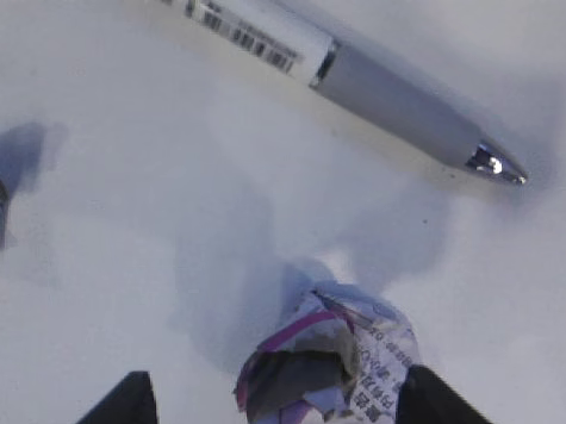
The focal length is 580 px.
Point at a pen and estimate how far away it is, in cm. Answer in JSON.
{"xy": [265, 29], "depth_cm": 12.5}
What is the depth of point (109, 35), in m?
0.134
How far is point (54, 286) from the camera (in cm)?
15.4
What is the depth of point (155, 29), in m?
0.133
